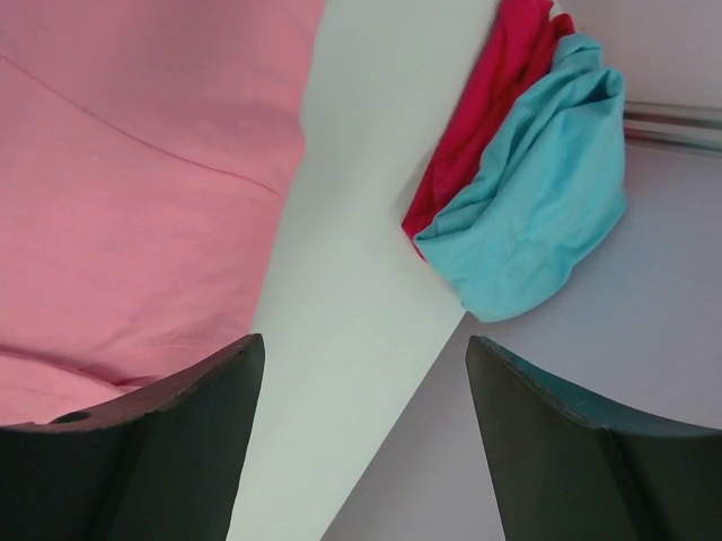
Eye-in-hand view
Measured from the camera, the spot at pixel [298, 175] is 28 centimeters away.
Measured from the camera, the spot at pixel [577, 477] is 7 centimeters away.
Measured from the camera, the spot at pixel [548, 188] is 30 centimeters away.
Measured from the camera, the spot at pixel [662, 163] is 39 centimeters away.
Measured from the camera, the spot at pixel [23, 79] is 19 centimeters away.
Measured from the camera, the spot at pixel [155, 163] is 23 centimeters away.
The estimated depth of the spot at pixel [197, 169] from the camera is 24 centimeters.
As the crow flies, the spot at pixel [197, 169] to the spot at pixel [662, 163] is 39 centimeters.
